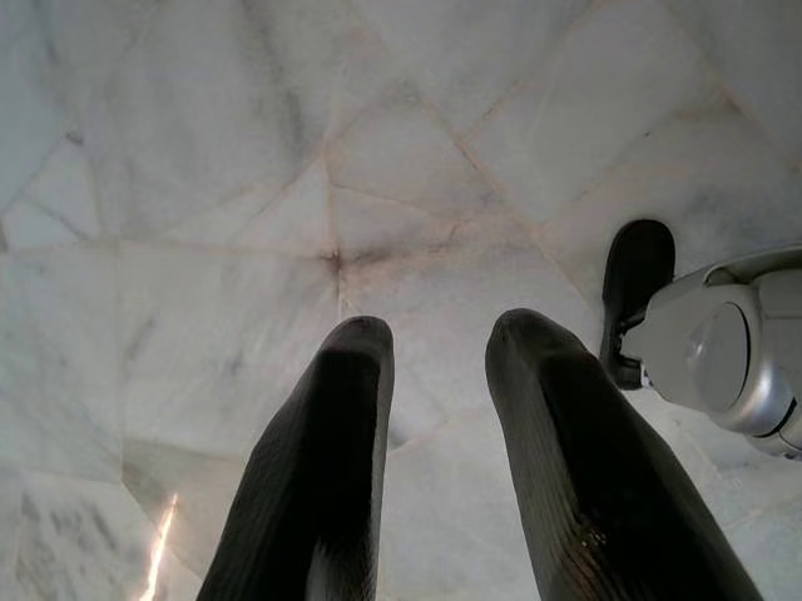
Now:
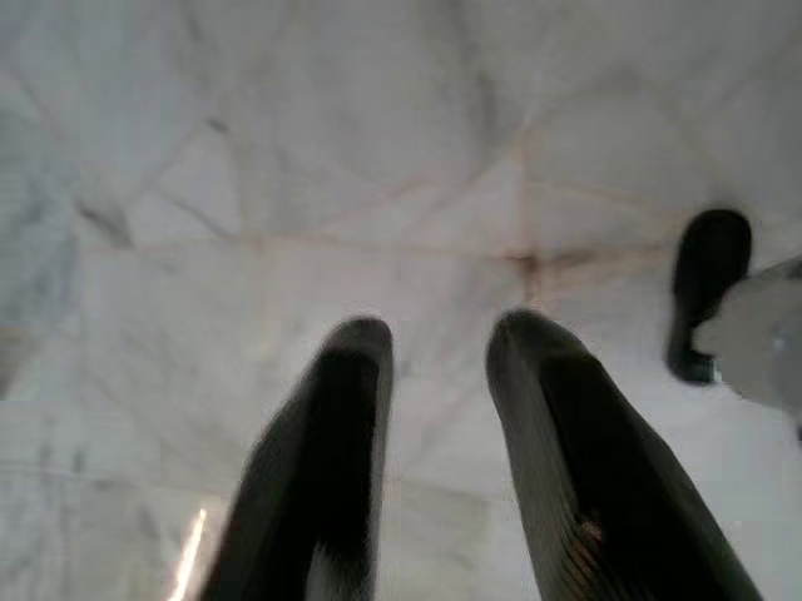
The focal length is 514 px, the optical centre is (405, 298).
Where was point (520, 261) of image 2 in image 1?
[329, 260]
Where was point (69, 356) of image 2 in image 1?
out of view
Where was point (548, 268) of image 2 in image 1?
[351, 266]
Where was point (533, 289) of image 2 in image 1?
[340, 286]
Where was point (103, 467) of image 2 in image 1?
out of view
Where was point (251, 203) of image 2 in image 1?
[106, 209]
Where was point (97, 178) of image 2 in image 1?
out of view
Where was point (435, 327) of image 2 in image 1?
[262, 321]
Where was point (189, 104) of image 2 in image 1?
[52, 118]
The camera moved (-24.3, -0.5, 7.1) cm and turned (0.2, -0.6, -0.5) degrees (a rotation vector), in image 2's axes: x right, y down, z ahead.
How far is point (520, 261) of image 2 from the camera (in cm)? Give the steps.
Same point in image 1: (329, 260)
Lens distortion: small
With the camera's turn undone = (329, 260) rotated by (-0.2, 0.6, 0.5) degrees = (335, 261)
Shift in x = 335 - 520 = -185 px
Pixels from centre = 335 - 405 = -70 px
Depth = (focal length * move right - pixels from centre * move ahead) / shift = (514 * (-24.3) - (-70) * 7.1) / (-185) = (-12490.2 - (-497)) / (-185) = -11993.2 / (-185) = 64.8 cm
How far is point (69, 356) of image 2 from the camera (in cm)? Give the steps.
Same point in image 1: out of view, so can't triangulate
Depth ≈ 87.2 cm
